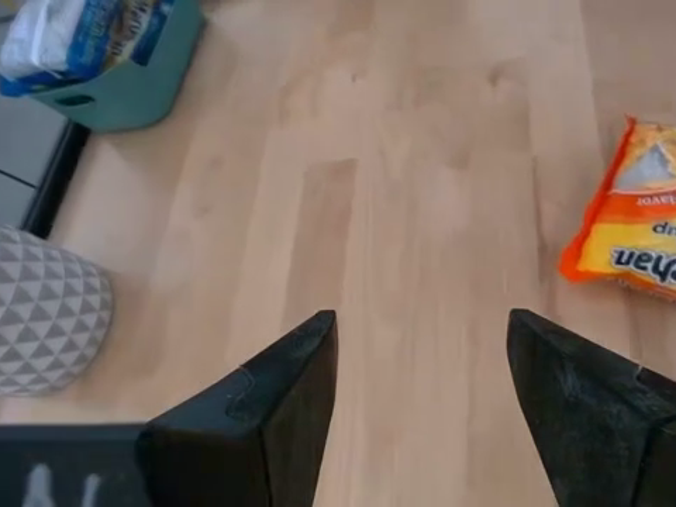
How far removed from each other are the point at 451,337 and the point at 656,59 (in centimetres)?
25.4

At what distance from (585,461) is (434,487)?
0.216 meters

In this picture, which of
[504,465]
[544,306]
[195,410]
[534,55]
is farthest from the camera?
[534,55]

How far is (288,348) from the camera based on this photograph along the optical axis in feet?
0.277

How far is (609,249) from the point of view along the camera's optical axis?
0.811 feet

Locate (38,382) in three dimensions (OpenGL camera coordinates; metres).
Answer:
(-0.236, -0.102, -0.384)

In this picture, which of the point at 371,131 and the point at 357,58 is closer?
the point at 371,131

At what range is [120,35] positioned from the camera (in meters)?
0.471

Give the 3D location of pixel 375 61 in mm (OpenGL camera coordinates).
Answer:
(36, 179, -424)

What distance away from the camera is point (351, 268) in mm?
343

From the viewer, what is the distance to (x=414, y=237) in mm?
332

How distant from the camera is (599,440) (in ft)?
0.216

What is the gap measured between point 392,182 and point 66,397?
32.6 cm

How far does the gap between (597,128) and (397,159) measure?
149 millimetres

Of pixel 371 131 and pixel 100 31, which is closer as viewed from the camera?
pixel 371 131

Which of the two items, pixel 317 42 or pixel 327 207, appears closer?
pixel 327 207

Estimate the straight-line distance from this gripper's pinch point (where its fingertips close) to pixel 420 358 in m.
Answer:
0.195

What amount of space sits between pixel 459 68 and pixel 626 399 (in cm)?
37.3

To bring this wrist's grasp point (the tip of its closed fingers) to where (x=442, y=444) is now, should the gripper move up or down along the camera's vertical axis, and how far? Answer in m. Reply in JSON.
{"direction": "down", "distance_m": 0.094}

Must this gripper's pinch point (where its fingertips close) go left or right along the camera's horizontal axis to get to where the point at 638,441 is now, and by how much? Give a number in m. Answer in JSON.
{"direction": "right", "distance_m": 0.019}

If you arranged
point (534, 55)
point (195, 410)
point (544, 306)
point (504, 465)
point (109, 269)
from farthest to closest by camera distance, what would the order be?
point (109, 269) > point (534, 55) > point (544, 306) > point (504, 465) > point (195, 410)

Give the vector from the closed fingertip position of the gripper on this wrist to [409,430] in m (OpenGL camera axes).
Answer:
(0.023, -0.089, -0.171)

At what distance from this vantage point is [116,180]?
19.83 inches

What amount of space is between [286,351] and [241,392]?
0.017m

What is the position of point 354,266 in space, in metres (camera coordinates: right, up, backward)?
(0.013, -0.010, -0.343)

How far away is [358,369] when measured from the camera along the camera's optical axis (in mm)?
309

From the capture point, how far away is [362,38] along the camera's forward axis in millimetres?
444
